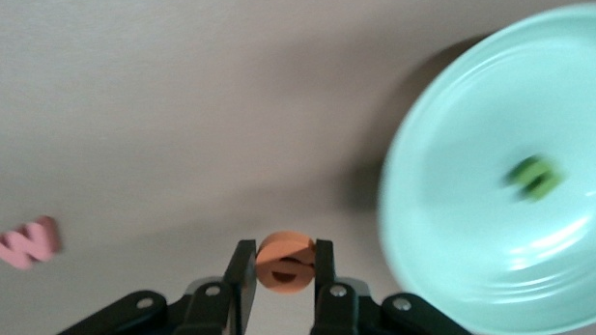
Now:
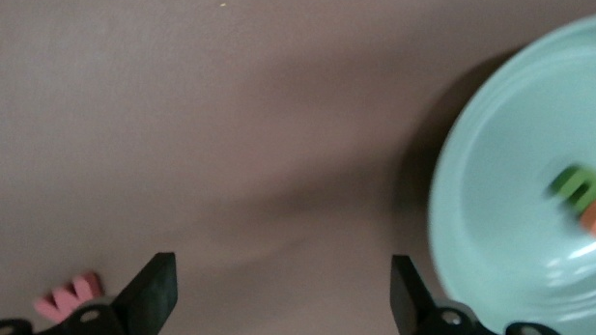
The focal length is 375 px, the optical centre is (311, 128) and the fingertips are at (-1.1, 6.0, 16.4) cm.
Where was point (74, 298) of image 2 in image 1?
[27, 240]
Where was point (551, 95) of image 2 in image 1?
[520, 82]
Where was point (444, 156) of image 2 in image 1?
[403, 134]
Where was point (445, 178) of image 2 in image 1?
[403, 157]
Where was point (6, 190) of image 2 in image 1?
out of view
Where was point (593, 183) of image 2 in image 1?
[551, 176]
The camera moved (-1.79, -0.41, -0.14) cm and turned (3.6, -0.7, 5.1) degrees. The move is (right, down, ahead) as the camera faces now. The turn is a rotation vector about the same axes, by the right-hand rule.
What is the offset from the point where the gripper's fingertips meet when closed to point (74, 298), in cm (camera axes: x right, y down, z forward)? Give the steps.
Same point in image 1: (27, 240)
Lens distortion: small
Without the rotation = (27, 240) rotated by (-3.6, 0.7, -5.1) degrees = (40, 290)
Disparity in x = 40 − 74 = -34 px
Pixels from centre = 40 − 311 = -271 px
Depth = (focal length × move right − pixels from centre × move ahead) ÷ disparity = (375 × (-1.79) − (-271) × (-0.14)) ÷ (-34) = (-671.25 − 37.94) ÷ (-34) = -709.19 ÷ (-34) = 20.9 cm
Right of the camera ≈ -13.4 cm
Down from the camera ≈ 9.6 cm
From the fingertips = (right, down, depth) − fingertips = (-13.4, 9.6, 20.9) − (-1.1, 6.0, 16.4) = (-12.3, 3.6, 4.5) cm
Between the fingers? no
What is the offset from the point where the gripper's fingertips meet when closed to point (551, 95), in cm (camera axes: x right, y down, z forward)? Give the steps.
Same point in image 1: (520, 82)
Lens distortion: small
Without the rotation = (520, 82) rotated by (-3.6, 0.7, -5.1) degrees = (521, 87)
Disparity in x = 521 − 551 = -30 px
Pixels from centre = 521 − 311 = 210 px
Depth = (focal length × move right − pixels from centre × move ahead) ÷ disparity = (375 × (-1.79) − 210 × (-0.14)) ÷ (-30) = (-671.25 − (-29.4)) ÷ (-30) = -641.85 ÷ (-30) = 21.4 cm
Right of the camera = (x − centre x) × depth ÷ focal length = (551 − 311) × 21.4 ÷ 375 = 13.7 cm
Down from the camera = (y − centre y) × depth ÷ focal length = (95 − 128) × 21.4 ÷ 375 = -1.9 cm
From the fingertips = (right, down, depth) − fingertips = (13.7, -1.9, 21.4) − (-1.1, 6.0, 16.4) = (14.8, -7.9, 5.0) cm
Between the fingers? no
